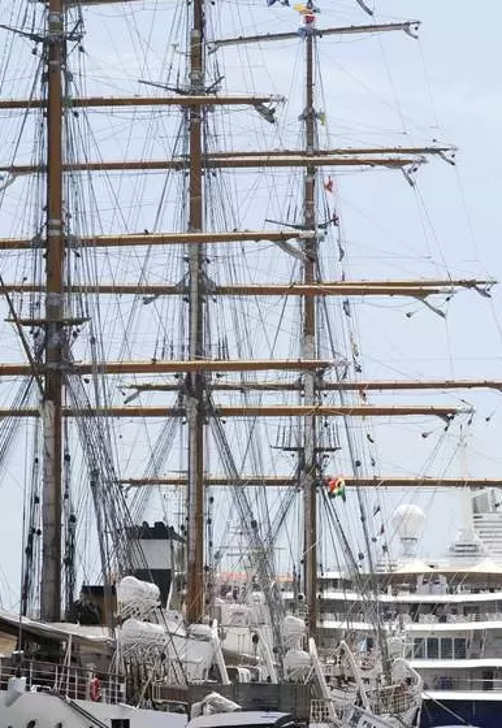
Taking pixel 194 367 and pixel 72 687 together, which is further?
pixel 194 367

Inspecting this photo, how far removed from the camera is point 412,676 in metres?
69.9

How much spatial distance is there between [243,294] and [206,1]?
10015 mm

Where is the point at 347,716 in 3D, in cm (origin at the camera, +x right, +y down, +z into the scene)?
(293, 1072, 5975)

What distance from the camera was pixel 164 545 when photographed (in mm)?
62503

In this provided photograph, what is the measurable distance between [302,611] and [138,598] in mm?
26310

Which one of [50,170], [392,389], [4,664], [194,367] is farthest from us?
[392,389]

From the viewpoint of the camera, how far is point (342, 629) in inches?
3141

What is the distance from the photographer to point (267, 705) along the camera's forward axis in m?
46.8

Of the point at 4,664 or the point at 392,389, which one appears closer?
the point at 4,664

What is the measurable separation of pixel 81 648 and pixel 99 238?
1420 centimetres

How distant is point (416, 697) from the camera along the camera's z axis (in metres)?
69.0

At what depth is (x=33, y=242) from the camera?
1994 inches

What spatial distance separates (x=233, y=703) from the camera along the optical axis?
45406mm

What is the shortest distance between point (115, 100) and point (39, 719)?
25.9 metres

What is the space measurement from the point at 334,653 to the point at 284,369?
1013 cm

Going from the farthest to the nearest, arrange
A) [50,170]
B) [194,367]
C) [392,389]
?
[392,389] → [194,367] → [50,170]

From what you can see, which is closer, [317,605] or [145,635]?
[145,635]

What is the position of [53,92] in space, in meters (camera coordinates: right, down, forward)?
(-5.16, -7.11, 50.61)

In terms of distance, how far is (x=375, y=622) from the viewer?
2726 inches

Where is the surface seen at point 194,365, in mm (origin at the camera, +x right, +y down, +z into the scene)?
(-1758, 60, 60406)

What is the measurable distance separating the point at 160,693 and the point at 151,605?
2128mm

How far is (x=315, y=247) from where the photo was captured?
247ft
